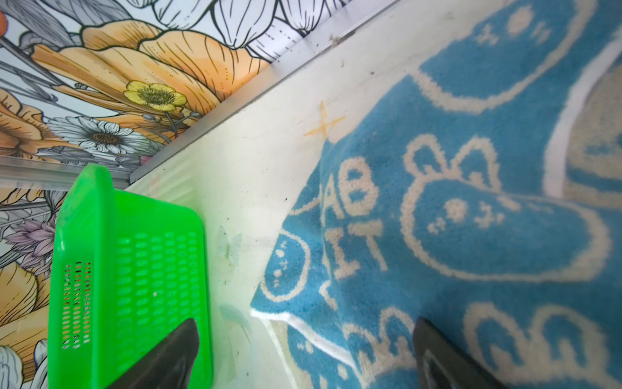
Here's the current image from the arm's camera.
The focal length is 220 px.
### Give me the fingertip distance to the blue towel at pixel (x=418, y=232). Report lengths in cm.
about 6.3 cm

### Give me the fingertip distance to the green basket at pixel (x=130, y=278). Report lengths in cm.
about 15.7 cm

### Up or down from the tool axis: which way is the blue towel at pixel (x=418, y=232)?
up

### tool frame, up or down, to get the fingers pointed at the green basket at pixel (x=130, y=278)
down

